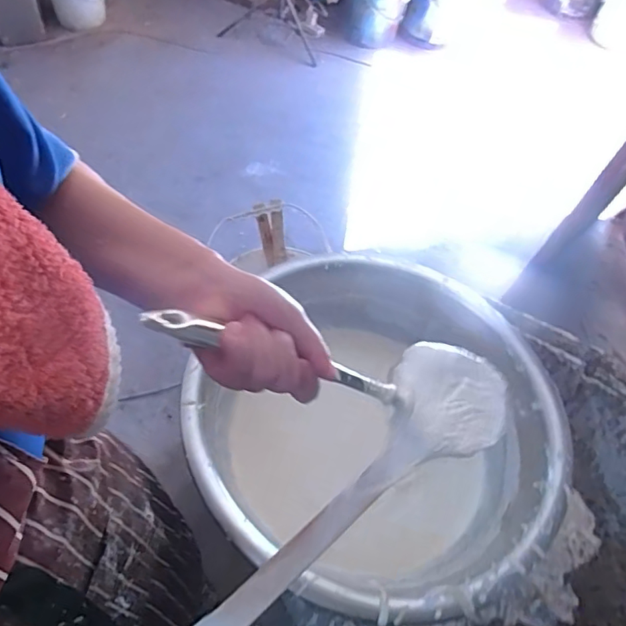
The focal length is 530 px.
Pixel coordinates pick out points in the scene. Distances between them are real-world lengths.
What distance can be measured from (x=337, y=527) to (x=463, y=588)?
0.258 meters

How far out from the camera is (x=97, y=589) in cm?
43.1

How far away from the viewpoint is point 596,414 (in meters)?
0.966

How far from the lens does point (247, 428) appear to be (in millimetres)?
797

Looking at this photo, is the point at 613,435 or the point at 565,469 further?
the point at 613,435

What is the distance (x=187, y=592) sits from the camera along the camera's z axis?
0.722 meters

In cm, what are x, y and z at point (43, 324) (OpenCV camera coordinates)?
(-11.3, 0.5, 20.9)

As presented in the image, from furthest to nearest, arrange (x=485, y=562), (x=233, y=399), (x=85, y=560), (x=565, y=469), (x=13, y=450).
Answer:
(x=233, y=399)
(x=565, y=469)
(x=485, y=562)
(x=85, y=560)
(x=13, y=450)

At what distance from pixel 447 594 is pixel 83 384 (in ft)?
1.732

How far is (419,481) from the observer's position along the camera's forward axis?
2.671ft

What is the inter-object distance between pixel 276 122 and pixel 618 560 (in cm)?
198.2

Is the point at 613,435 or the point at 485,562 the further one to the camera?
the point at 613,435

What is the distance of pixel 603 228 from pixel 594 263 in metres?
0.165

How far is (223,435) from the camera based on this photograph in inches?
30.47

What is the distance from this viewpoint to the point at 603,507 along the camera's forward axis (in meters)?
1.005

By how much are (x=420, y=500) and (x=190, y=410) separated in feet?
1.249

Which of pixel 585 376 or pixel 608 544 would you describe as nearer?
pixel 585 376

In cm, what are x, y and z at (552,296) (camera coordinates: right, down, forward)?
(90.9, -5.8, 213.3)

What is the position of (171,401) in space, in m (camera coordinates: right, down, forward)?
(-0.422, 0.263, 1.509)

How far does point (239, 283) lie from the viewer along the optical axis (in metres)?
0.344

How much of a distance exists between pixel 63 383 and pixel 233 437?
59.7 cm

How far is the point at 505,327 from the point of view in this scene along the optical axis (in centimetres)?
82.6

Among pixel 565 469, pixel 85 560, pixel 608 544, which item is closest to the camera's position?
pixel 85 560
